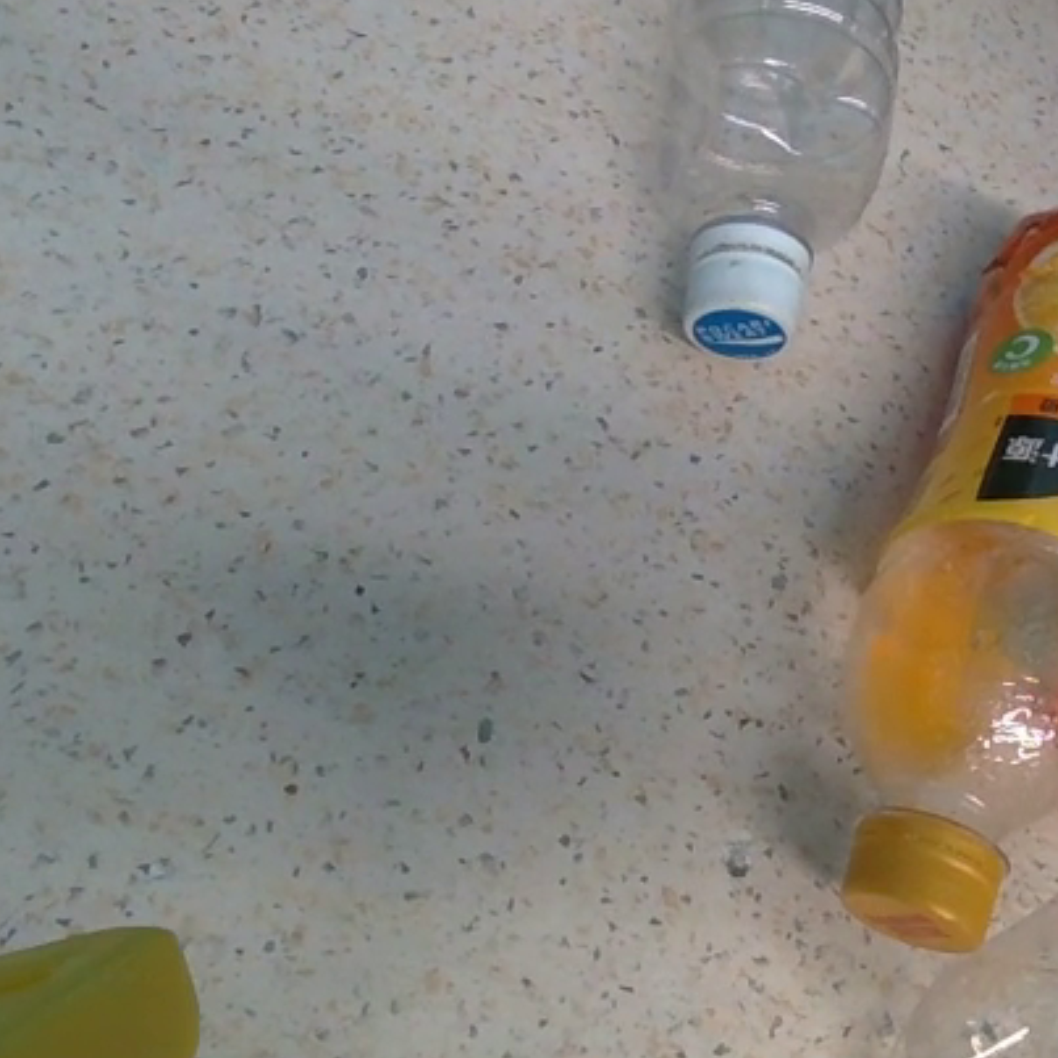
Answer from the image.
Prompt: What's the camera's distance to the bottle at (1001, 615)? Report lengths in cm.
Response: 20.7 centimeters

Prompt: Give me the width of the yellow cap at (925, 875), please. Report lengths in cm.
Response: 2.8 centimeters

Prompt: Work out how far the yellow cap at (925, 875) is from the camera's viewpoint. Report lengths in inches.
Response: 7.7 inches

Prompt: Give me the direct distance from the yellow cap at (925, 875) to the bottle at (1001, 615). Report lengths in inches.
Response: 2.1 inches

